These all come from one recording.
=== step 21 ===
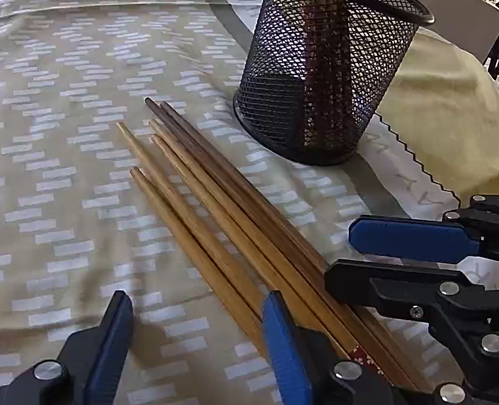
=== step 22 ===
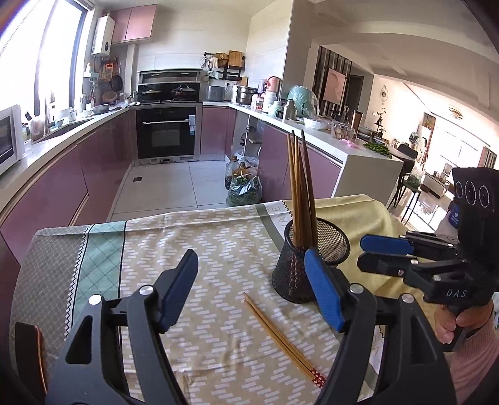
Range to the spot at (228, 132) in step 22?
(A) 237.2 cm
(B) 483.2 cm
A
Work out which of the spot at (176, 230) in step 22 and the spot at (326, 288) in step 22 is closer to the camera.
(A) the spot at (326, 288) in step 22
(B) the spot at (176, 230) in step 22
A
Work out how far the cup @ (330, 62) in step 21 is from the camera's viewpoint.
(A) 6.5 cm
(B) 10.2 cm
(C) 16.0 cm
C
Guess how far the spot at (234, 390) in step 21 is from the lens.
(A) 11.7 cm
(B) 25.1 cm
A
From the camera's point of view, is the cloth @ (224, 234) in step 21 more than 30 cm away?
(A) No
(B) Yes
A
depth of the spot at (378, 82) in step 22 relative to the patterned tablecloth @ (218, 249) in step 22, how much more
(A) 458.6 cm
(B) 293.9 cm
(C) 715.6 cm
B
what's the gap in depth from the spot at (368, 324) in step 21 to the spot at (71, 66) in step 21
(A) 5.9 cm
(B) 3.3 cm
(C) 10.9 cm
A
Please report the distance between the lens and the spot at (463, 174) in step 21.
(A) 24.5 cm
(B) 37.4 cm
A
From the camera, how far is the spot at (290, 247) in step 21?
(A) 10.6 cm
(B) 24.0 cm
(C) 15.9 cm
C
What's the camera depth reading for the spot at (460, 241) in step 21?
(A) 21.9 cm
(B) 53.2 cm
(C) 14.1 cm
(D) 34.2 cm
C
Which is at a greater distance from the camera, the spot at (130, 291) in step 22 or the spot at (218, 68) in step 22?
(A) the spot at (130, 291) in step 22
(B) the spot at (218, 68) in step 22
B
